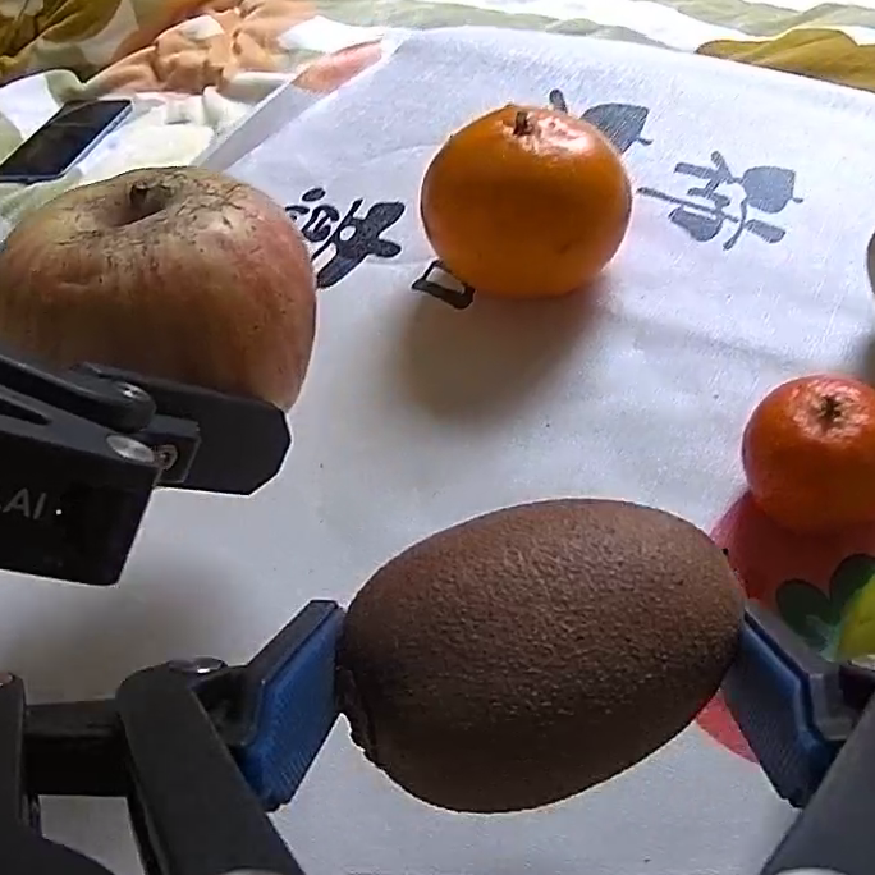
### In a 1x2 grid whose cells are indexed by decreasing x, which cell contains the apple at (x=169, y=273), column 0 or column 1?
column 1

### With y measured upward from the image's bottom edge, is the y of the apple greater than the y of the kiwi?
yes

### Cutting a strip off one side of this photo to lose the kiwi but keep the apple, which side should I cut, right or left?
right

